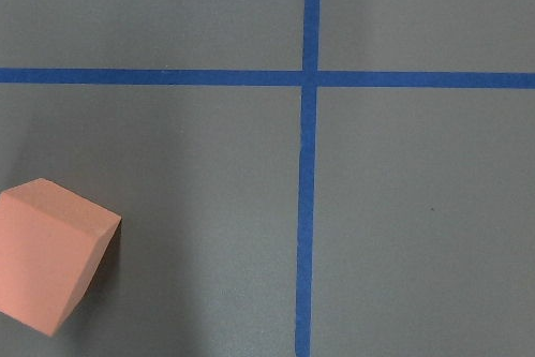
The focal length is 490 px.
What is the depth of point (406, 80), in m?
0.32
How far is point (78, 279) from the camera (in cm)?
27.2
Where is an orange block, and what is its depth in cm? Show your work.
Location: (33, 263)
Endpoints: (7, 313), (69, 191)
Size in pixels = √((69 - 7)² + (313 - 191)²) = 137 px
Real size ≈ 8.2 cm
Distance from the camera = focal length × real size / size in pixels = 490 × 8.2 / 137 = 29.3 cm
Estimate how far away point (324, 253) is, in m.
0.33
